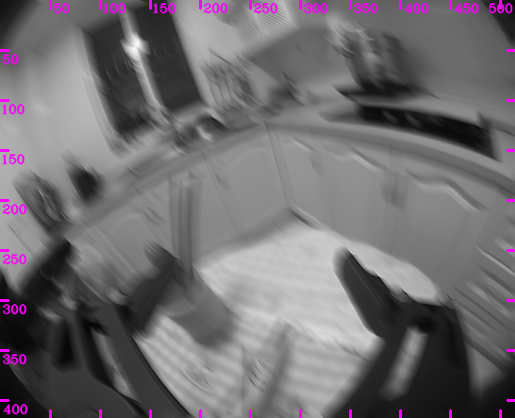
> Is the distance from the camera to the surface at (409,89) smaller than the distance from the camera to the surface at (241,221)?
yes
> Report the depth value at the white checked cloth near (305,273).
0.316 m
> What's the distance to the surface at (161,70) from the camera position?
1.241 m
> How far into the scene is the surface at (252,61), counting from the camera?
1.450 m
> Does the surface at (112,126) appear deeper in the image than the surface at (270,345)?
yes
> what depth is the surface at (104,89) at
1.060 m
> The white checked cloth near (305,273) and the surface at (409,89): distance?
0.886 m
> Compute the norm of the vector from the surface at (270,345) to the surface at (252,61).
1.876 m
